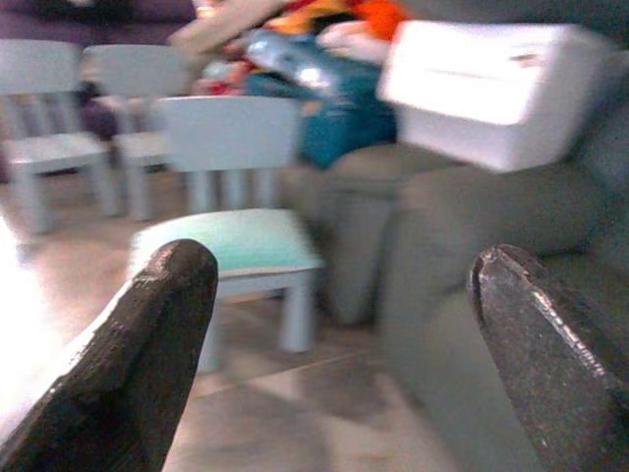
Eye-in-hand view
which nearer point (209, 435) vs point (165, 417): Point (165, 417)
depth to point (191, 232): 896 millimetres
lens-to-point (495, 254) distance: 91 millimetres
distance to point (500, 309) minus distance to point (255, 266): -781 millimetres
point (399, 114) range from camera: 988 millimetres
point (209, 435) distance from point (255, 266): 358 millimetres
